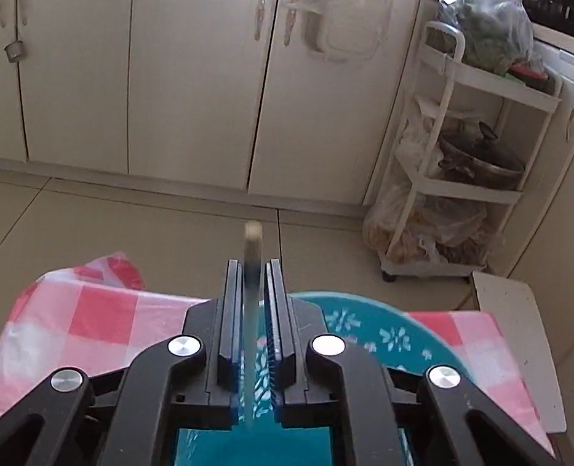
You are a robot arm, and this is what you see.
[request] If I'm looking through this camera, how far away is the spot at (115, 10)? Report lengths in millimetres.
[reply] 771 millimetres
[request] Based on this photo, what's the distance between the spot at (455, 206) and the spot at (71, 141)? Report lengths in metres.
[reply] 1.171 metres
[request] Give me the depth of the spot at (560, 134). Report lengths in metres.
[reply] 0.766 metres
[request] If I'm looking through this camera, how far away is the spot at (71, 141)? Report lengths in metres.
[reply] 0.998 metres
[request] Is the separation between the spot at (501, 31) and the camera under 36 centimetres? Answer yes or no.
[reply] No
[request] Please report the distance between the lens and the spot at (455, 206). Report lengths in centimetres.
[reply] 103.1 centimetres
